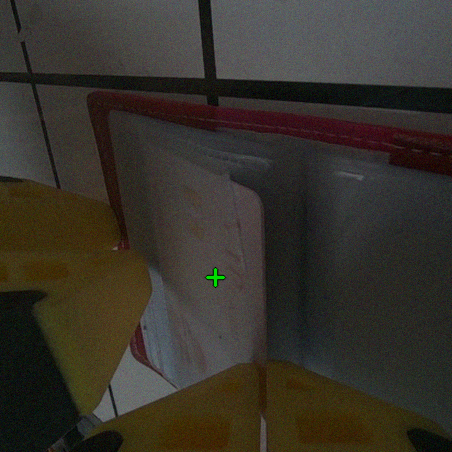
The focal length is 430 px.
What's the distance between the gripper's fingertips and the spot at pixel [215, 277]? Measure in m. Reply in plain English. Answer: Straight-line range from the fingertips to the spot at pixel [215, 277]: 0.026 m.
